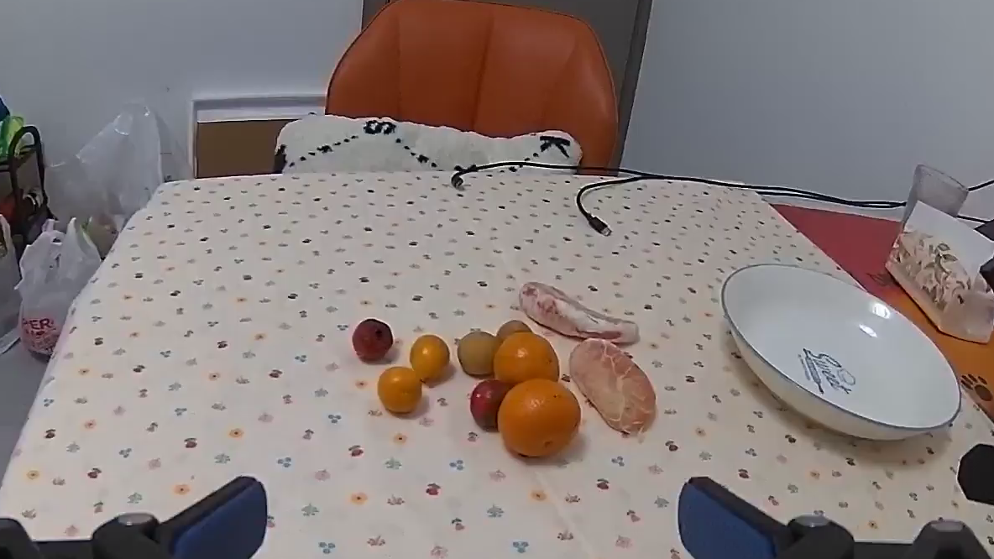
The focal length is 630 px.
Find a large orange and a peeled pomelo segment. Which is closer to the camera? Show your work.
Large orange: at (541, 415), depth ≈ 31.0 cm
Peeled pomelo segment: at (601, 369), depth ≈ 37.4 cm
Depths: 31.0 < 37.4
Closer to the camera: large orange
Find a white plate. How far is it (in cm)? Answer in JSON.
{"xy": [844, 358], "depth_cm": 43.6}
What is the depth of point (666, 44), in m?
1.691
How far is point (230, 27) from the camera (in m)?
1.507
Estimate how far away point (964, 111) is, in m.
0.784
